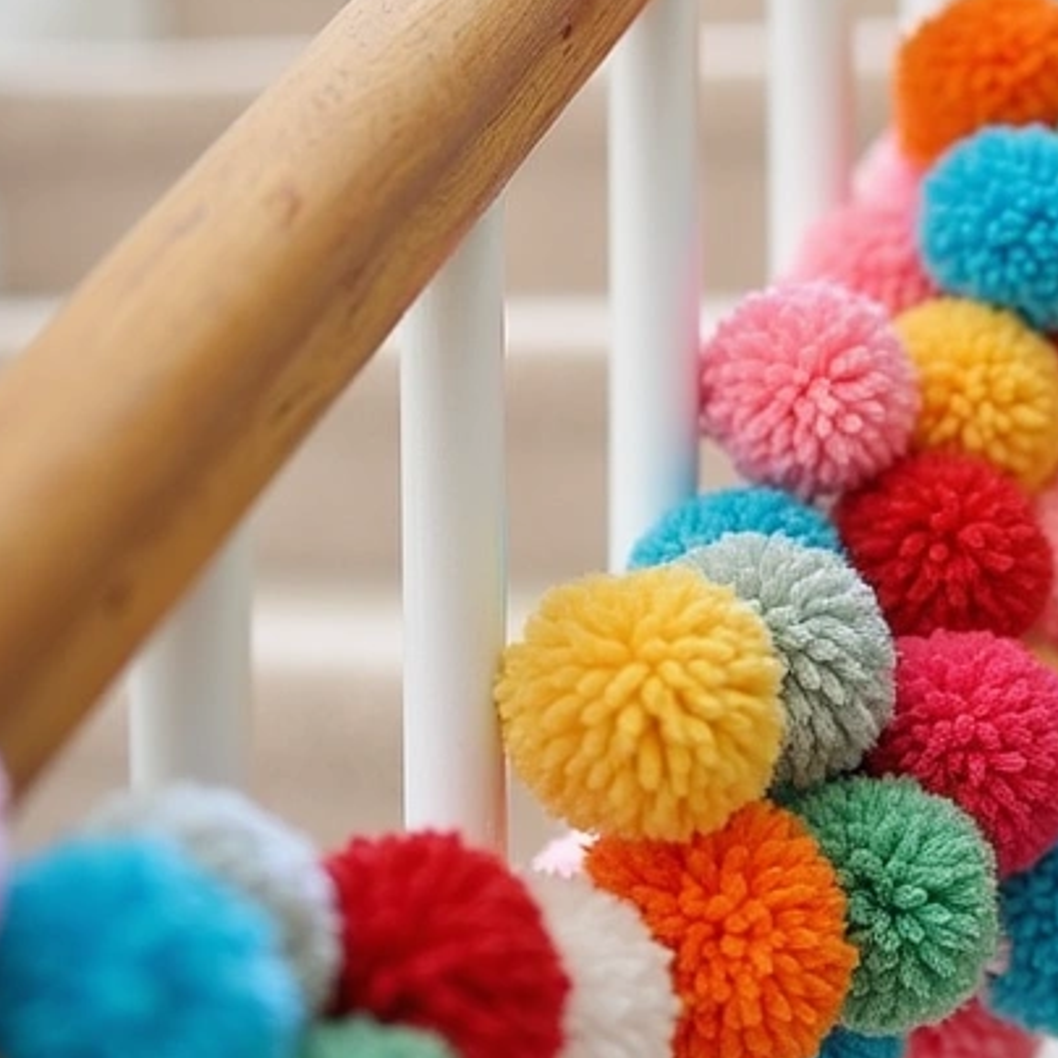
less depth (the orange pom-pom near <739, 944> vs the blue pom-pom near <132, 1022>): The blue pom-pom.
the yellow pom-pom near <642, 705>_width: 2.6 inches.
